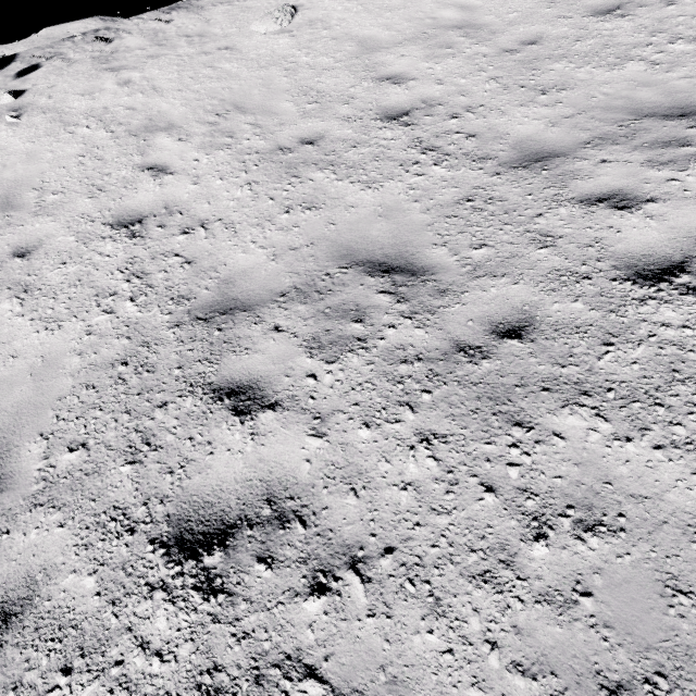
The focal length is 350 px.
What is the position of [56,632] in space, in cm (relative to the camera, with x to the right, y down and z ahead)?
(-179, 174, 213)

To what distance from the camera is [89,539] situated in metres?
2.43

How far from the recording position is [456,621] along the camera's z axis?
72.6 inches

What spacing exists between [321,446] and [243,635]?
115cm

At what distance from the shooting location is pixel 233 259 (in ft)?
13.5

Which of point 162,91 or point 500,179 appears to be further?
point 162,91

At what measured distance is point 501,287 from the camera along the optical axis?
3.18 m

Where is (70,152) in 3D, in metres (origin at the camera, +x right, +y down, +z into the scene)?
(-4.43, -3.11, 5.55)

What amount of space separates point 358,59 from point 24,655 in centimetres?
852

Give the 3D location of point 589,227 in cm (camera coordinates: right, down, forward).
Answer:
(236, -117, 340)

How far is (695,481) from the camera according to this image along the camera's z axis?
2.03 meters

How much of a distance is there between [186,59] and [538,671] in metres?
10.1

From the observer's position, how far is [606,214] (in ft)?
11.3

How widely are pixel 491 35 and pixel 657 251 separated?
5.47 meters

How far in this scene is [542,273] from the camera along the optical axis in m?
3.20

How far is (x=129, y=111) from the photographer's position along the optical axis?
20.0ft

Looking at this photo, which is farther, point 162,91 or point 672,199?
point 162,91

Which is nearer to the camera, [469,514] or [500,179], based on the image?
[469,514]

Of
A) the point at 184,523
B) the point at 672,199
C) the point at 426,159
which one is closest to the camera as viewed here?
the point at 184,523

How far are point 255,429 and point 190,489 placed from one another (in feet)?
1.98

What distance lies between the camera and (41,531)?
2.53 meters

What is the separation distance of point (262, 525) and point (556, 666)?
1.72m

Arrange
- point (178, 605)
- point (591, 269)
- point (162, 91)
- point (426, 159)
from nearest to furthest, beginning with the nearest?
1. point (178, 605)
2. point (591, 269)
3. point (426, 159)
4. point (162, 91)
